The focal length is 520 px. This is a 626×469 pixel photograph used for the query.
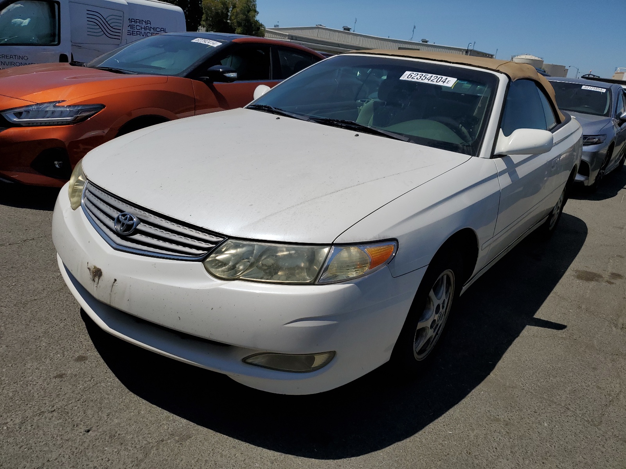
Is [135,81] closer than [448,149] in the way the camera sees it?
No

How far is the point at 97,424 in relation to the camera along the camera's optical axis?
209 centimetres

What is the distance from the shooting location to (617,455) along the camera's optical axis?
2320 mm

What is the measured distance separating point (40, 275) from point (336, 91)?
2261 millimetres

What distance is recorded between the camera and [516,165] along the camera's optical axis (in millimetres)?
3104

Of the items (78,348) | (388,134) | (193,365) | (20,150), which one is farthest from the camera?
(20,150)

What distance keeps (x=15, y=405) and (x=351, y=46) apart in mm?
49926

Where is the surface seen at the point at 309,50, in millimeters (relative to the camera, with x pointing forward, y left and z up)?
(6367, 46, 2265)

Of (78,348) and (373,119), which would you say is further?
(373,119)

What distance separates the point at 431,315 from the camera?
255 centimetres

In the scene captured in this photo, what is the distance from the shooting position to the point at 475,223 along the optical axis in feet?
8.67

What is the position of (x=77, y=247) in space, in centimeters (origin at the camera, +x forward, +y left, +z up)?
(226, 103, -6)

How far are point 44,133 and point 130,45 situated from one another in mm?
2155

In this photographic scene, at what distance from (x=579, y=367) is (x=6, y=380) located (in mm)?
2969

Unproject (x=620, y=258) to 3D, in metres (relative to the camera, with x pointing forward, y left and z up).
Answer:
(4.96, -2.94, -0.23)

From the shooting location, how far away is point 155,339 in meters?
2.07

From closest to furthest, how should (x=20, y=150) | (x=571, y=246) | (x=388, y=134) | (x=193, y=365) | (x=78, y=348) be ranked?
(x=193, y=365) < (x=78, y=348) < (x=388, y=134) < (x=20, y=150) < (x=571, y=246)

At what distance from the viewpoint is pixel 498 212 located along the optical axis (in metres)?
2.90

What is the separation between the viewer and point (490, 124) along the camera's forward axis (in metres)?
2.97

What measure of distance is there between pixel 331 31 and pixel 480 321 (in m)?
54.6

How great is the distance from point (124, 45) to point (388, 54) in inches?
136

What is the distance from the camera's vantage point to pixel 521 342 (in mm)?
3189
